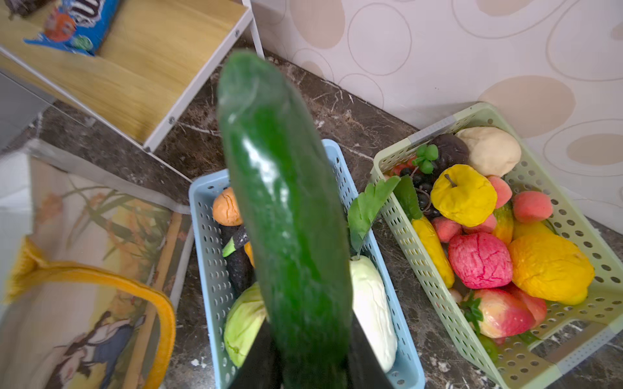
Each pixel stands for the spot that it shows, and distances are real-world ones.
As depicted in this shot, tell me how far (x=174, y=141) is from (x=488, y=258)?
0.514 metres

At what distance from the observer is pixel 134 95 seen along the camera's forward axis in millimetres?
233

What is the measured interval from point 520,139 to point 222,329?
46.8cm

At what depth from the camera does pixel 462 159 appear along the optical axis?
0.296 meters

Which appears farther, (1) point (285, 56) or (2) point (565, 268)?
(1) point (285, 56)

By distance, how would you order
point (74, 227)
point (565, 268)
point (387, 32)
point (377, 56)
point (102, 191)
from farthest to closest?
point (377, 56), point (387, 32), point (565, 268), point (102, 191), point (74, 227)

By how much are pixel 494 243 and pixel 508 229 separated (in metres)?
0.069

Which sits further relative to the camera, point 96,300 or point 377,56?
point 377,56

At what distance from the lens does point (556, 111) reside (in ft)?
0.950

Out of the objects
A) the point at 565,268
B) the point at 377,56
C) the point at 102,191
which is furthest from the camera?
the point at 377,56

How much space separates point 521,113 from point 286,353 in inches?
16.83

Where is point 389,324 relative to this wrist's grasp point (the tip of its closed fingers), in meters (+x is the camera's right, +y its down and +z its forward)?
(0.091, 0.093, 0.159)

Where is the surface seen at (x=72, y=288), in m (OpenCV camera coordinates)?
(-0.210, 0.078, 0.190)

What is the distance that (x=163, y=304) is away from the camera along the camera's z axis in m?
0.246

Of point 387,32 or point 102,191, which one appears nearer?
point 102,191

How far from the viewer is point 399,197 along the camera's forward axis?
0.298 metres

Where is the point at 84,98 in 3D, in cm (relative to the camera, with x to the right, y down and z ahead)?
(-24.2, -9.5, 23.2)

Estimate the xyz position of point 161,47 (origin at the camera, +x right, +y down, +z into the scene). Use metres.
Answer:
(-0.174, -0.157, 0.251)

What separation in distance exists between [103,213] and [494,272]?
0.431 metres

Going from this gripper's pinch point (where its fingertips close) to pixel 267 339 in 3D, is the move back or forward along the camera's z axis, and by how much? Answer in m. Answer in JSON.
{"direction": "back", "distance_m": 0.023}

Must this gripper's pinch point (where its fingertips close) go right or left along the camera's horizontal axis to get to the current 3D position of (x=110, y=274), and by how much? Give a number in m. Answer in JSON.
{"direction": "left", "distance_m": 0.176}

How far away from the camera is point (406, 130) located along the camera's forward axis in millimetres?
410

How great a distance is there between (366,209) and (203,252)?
20.5cm

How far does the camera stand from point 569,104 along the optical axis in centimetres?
27.6

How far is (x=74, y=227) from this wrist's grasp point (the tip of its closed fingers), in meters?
0.221

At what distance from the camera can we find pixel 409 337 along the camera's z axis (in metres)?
0.240

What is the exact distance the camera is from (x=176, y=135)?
40.5 centimetres
